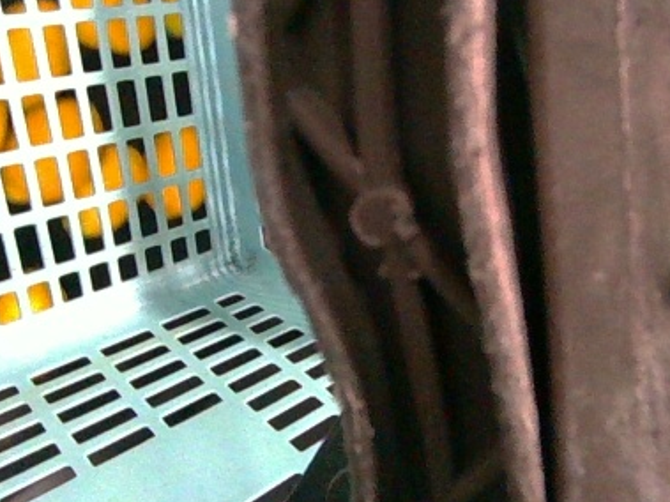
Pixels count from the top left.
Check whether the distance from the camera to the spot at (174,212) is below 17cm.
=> nope
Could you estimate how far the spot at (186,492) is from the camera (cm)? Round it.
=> ~26cm
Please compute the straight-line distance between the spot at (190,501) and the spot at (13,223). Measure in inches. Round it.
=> ~6in
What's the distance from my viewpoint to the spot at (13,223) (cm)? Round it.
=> ~32cm
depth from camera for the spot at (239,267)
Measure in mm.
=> ~393mm
